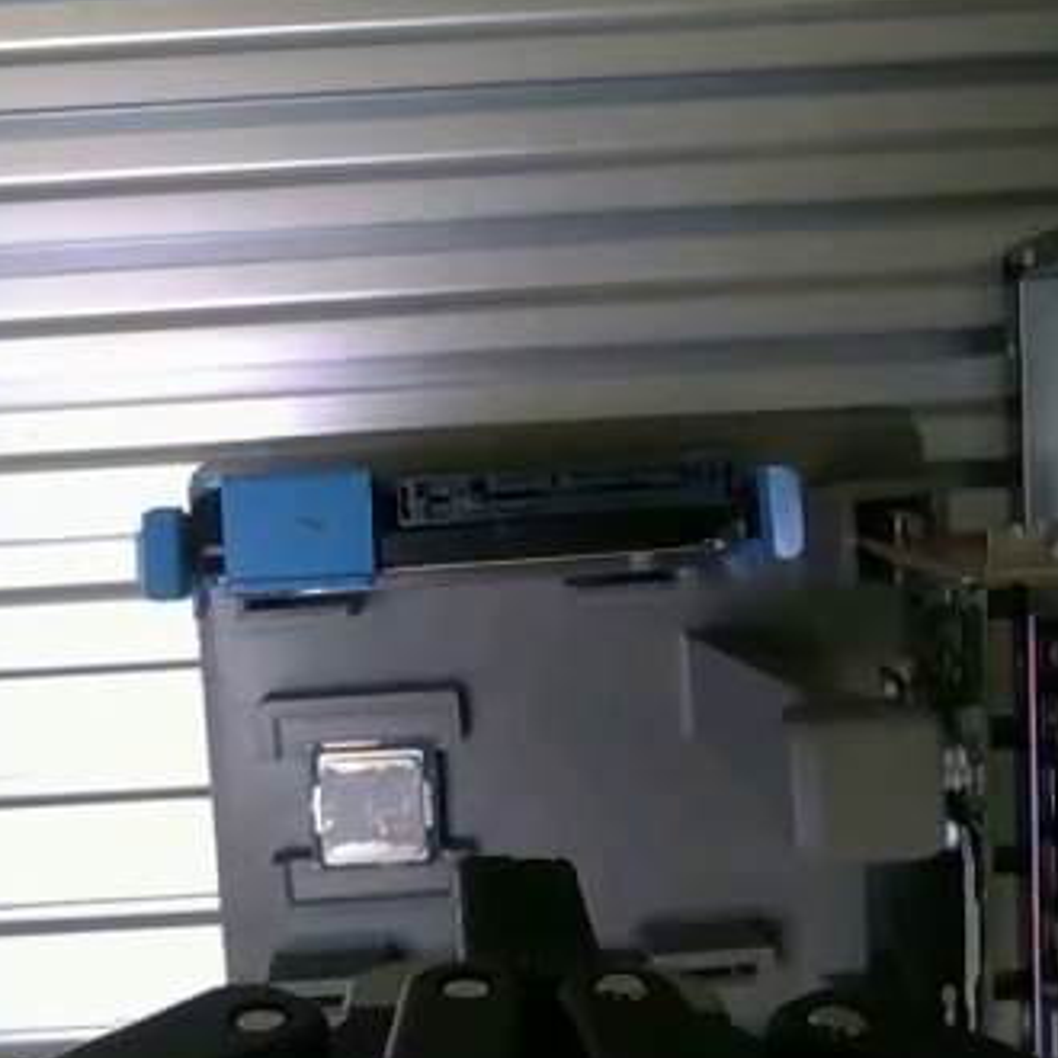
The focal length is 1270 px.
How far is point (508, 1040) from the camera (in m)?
0.11
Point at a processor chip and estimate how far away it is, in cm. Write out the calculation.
Pixel: (376, 793)
Edges: (312, 806), (434, 806)
Apparent size = 434 - 312 = 122 px
Actual size ≈ 3.5 cm
Depth = focal length × actual size / apparent size = 1270 × 3.5 / 122 = 36.4 cm
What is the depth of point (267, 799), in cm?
37.3
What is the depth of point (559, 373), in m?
0.38
